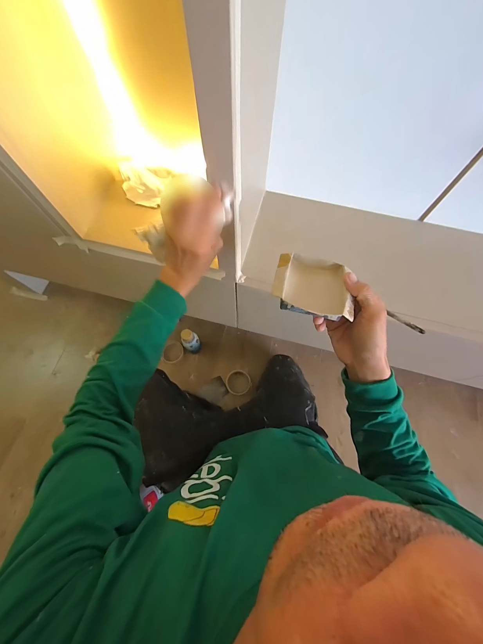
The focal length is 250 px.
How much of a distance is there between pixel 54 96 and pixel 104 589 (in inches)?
26.65

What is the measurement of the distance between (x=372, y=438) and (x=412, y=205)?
0.581 m

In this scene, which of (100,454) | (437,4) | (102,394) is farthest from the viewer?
(437,4)

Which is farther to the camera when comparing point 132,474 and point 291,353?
point 291,353

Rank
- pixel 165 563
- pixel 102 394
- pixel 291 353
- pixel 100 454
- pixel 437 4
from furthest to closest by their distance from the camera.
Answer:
1. pixel 291 353
2. pixel 437 4
3. pixel 102 394
4. pixel 100 454
5. pixel 165 563

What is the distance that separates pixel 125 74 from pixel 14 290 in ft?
3.237

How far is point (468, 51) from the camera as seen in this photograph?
1.466ft

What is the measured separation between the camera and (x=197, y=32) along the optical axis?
0.209m

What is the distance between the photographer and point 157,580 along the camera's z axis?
0.582 feet

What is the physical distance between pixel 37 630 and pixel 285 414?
22.50 inches

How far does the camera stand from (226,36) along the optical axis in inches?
8.21

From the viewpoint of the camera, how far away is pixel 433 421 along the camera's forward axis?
957mm

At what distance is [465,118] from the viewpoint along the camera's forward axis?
482 millimetres

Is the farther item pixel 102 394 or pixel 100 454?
pixel 102 394

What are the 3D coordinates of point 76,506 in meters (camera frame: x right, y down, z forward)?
(-0.149, 0.167, 0.228)

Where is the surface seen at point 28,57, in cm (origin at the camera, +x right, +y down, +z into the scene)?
(-32.7, -40.7, 38.7)

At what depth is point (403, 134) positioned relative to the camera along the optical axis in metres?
0.592

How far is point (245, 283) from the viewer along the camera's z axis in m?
0.582

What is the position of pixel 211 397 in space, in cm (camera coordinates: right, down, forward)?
(-11.3, 28.7, 96.0)

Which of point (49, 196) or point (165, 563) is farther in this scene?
point (49, 196)

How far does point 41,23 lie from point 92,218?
0.295 m

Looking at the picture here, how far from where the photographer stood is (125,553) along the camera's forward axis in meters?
0.193

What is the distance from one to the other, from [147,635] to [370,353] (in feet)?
1.029
